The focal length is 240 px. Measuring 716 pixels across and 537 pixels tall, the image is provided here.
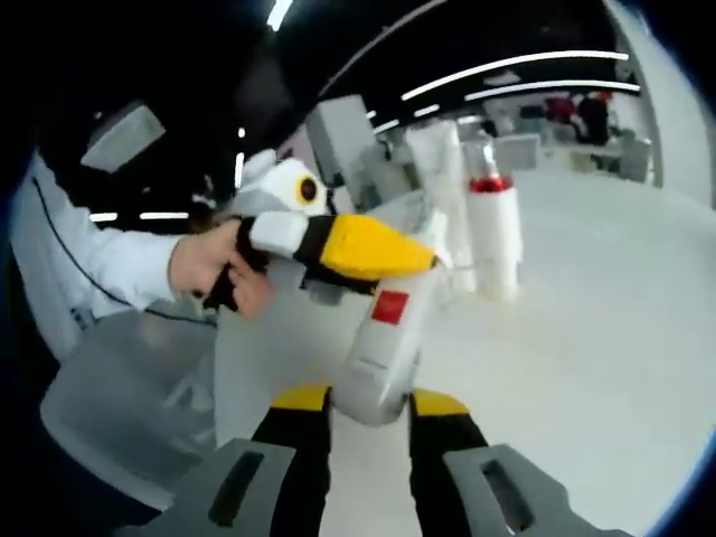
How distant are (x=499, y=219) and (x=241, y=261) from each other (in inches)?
8.58

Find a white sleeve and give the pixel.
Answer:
[95, 252]

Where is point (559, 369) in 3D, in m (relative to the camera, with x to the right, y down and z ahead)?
(0.149, 0.072, 0.135)

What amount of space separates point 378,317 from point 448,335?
0.14 m

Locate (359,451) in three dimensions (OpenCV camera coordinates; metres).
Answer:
(-0.009, 0.128, 0.144)

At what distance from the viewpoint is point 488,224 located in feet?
0.64

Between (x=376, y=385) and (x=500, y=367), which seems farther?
(x=500, y=367)

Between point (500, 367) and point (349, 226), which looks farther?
point (500, 367)

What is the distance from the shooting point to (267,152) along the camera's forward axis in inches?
6.84

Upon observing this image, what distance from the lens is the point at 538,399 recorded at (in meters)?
0.12

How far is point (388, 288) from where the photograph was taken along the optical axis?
106 millimetres

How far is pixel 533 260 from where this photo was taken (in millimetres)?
268

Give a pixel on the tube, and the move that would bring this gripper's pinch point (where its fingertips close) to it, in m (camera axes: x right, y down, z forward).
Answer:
[442, 196], offset (0.059, -0.139, 0.092)

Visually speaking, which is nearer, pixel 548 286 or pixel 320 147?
pixel 548 286

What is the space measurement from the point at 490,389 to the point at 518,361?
35 mm

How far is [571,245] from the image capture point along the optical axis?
0.850 feet

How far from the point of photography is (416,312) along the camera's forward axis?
0.10 metres

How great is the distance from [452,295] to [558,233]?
23.9 centimetres

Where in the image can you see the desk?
(582, 380)

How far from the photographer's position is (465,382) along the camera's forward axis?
0.550 feet

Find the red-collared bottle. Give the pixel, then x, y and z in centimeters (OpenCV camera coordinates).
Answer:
(495, 229), at (11.2, -4.6, 19.4)
